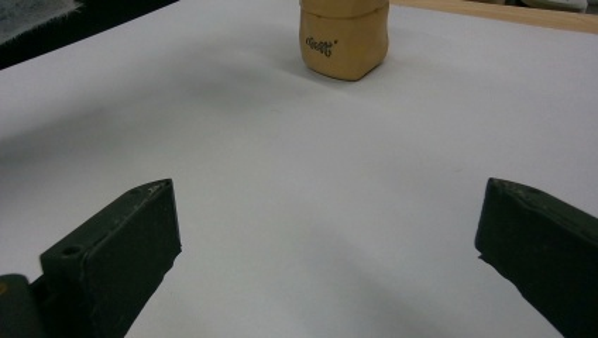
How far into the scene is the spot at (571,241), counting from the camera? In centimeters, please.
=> Approximately 6.1 cm
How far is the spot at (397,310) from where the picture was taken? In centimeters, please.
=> Approximately 14.0 cm
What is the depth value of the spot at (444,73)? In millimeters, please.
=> Approximately 269 mm
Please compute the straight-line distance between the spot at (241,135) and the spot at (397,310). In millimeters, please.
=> Approximately 173 mm
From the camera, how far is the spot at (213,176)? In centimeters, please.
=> Approximately 22.4 cm
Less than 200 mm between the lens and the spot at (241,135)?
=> No
